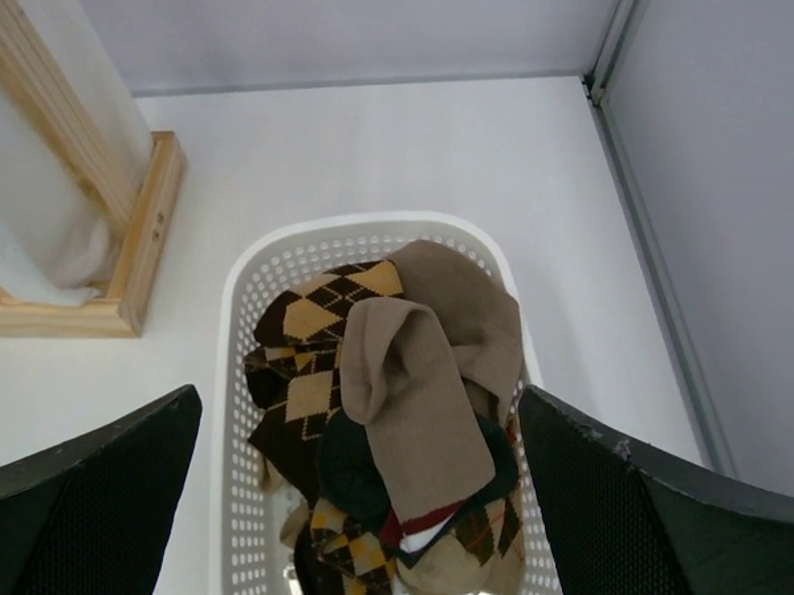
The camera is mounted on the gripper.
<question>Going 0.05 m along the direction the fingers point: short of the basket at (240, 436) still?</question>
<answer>yes</answer>
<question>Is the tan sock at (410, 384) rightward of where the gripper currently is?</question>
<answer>yes</answer>
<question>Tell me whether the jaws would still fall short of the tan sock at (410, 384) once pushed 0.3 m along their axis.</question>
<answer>no</answer>
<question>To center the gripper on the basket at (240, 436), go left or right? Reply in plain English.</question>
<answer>The answer is left.</answer>
